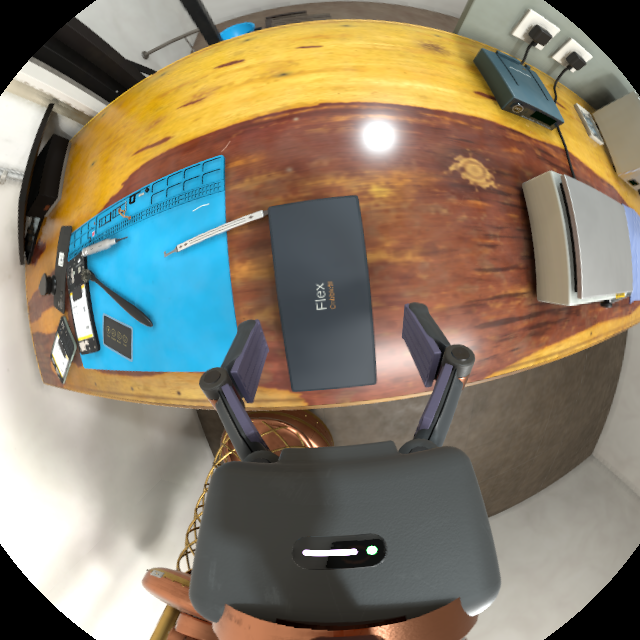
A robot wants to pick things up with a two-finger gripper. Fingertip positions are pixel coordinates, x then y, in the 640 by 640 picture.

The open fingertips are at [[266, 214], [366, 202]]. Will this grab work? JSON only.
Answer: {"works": false, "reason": "off_balance"}

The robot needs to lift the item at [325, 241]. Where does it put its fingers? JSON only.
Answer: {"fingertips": [[274, 300], [376, 289]]}

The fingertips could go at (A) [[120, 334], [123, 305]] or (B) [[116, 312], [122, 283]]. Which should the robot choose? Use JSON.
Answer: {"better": "B", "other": "finger_hits_object"}

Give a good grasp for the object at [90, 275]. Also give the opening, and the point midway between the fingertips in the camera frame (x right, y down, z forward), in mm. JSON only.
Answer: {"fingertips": [[113, 305], [117, 284]], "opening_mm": 32, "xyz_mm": [-283, -35, 238]}

